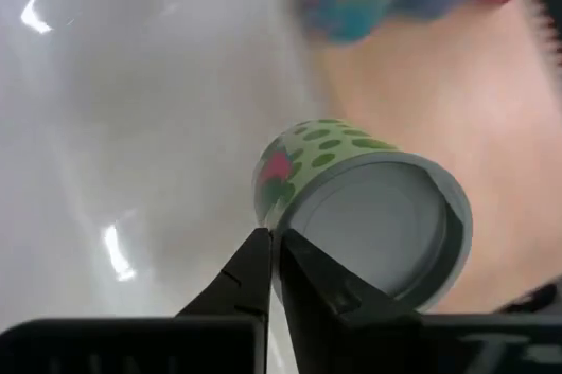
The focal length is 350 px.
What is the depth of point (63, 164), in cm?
32.9
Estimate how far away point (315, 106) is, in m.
0.388
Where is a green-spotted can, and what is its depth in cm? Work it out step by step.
Location: (372, 201)
Edge pixels: (264, 151), (465, 257)
Span in pixels = √((465 − 264)² + (257 − 151)²) = 227 px
Actual span ≈ 8.4 cm
Distance = focal length × actual span / span in pixels = 350 × 8.4 / 227 = 13.0 cm
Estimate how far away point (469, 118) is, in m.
0.253
